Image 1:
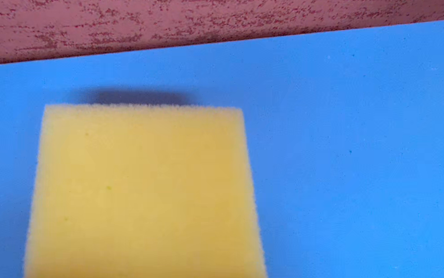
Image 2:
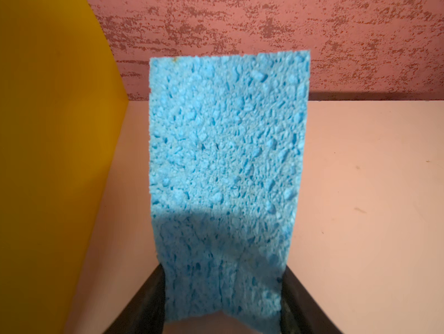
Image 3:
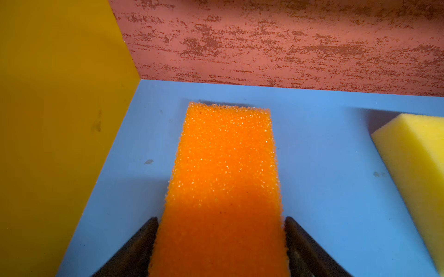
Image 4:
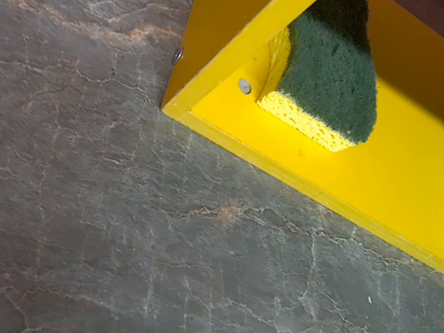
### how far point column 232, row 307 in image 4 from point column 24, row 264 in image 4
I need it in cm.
about 11.2 cm

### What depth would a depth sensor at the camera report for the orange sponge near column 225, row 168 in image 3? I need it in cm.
about 9.8 cm

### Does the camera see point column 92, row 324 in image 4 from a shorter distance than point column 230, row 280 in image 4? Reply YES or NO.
YES

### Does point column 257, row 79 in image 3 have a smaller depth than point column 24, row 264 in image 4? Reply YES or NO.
NO

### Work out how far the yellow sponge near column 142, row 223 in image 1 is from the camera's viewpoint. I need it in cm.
about 8.5 cm

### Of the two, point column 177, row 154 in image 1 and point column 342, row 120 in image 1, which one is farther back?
point column 342, row 120 in image 1

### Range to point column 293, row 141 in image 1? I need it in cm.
about 15.3 cm

